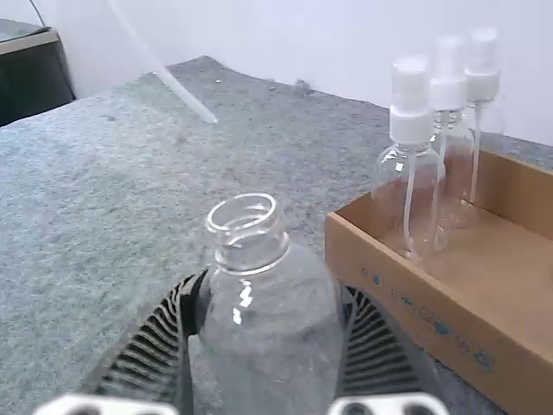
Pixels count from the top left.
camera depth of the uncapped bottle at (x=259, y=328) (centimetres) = 10.8
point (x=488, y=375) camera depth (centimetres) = 20.3
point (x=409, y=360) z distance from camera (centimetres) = 8.7
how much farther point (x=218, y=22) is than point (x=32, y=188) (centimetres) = 24.0
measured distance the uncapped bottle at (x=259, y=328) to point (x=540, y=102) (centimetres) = 42.5
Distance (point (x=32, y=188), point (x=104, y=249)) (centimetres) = 15.2
